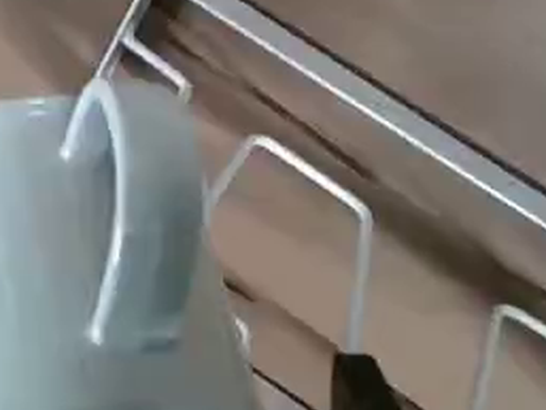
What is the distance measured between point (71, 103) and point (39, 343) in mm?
49

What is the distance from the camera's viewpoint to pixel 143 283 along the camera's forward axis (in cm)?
11.6

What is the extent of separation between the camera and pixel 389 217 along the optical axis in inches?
10.38

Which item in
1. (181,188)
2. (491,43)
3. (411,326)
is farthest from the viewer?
(411,326)

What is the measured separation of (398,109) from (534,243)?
5.6 centimetres

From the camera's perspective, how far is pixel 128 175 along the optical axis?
0.115m

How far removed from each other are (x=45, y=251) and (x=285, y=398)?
8.13 inches

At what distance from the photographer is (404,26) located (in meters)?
0.230

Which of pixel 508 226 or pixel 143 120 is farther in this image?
pixel 508 226

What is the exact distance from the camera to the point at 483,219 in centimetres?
25.5

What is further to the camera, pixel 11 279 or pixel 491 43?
pixel 491 43

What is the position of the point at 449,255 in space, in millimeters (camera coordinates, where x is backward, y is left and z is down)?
(-265, -52, 15)

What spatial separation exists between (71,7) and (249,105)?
6.6cm

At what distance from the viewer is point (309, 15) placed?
9.30 inches

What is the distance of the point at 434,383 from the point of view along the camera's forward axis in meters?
0.294

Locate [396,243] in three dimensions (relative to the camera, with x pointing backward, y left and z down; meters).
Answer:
(-0.268, -0.037, 0.011)

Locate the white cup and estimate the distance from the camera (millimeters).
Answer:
[60, 353], 115 millimeters

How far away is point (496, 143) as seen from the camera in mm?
242
